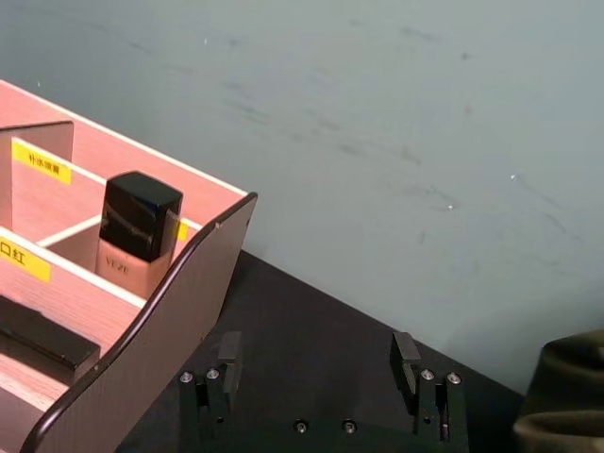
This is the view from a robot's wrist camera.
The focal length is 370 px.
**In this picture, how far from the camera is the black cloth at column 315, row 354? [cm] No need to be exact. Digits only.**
35

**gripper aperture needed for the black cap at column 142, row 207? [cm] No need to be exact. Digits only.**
4

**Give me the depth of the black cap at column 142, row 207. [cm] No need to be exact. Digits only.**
21

